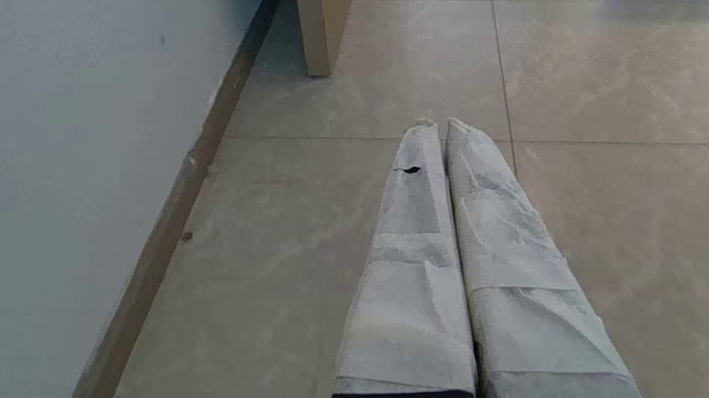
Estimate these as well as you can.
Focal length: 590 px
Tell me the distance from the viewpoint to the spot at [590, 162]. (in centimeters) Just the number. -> 110.7
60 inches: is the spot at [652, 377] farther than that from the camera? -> No
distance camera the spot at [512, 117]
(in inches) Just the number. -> 47.9
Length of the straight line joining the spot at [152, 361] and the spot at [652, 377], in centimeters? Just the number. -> 70.9
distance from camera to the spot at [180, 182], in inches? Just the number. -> 41.3
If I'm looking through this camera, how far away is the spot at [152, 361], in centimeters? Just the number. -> 87.7
